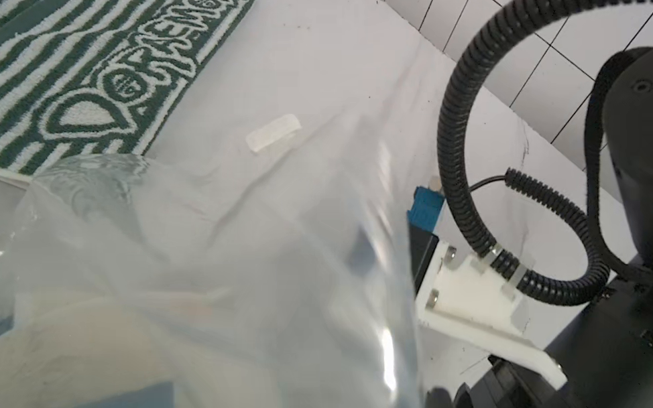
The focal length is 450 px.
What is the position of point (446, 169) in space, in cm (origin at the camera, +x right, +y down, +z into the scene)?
(3.7, -1.0, 13.2)

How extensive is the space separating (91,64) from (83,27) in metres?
0.051

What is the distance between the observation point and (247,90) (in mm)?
478

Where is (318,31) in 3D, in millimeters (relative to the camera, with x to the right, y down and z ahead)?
(-7, -209, 571)

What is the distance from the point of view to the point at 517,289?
0.525 ft

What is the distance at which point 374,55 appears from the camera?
57.7cm

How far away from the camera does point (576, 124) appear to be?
0.578 metres

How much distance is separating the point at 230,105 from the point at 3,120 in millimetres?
170

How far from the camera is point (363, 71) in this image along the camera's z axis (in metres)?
0.549

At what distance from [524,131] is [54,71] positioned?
512mm

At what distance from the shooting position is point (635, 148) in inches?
4.37

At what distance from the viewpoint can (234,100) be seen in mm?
465

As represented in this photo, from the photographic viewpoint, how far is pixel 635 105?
0.117m

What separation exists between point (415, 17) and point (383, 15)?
0.074 meters

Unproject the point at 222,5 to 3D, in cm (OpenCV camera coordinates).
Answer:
(-10.7, -20.0, 49.1)

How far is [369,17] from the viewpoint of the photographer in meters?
0.620

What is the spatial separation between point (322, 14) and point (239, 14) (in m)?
0.140
